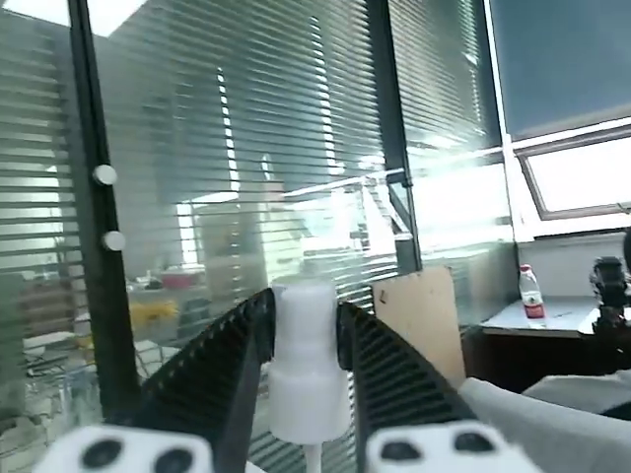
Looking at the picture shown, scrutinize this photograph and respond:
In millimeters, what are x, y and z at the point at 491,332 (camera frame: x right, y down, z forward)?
(638, 368, 1708)

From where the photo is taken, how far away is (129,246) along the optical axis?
708 mm

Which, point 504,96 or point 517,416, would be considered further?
point 504,96

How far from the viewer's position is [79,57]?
663 mm

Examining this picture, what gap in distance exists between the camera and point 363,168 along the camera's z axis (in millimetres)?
1197

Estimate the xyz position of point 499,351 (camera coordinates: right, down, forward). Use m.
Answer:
(0.688, 0.452, 1.759)

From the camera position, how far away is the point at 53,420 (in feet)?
2.065

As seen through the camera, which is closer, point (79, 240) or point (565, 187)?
point (79, 240)

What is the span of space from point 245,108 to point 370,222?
46.7 centimetres

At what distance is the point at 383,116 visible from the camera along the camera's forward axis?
127.6 cm

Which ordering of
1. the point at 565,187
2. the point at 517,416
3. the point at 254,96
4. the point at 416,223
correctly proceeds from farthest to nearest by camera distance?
the point at 565,187, the point at 416,223, the point at 254,96, the point at 517,416

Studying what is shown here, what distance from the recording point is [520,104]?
6.378ft

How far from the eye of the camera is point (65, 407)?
64.1 cm

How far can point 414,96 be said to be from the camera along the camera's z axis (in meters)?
1.430

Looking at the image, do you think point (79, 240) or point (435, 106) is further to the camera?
point (435, 106)

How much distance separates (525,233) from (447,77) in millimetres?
851

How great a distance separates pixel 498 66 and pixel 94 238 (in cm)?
187.8

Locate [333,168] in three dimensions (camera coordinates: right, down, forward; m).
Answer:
(0.022, -0.171, 1.104)

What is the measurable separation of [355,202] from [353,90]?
30.0 cm

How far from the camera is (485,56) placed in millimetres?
1871

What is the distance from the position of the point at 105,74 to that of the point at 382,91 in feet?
2.598

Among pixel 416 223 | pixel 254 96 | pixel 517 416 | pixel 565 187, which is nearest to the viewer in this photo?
pixel 517 416

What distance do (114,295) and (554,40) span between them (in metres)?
1.931
